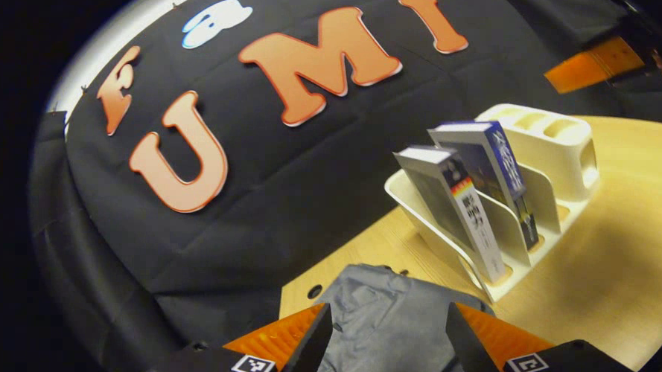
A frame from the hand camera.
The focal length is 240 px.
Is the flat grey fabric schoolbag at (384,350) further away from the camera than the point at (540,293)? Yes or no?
yes
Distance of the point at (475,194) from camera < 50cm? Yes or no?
yes
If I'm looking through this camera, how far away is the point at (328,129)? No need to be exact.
0.62m
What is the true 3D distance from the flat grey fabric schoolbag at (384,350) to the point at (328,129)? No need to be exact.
0.58m
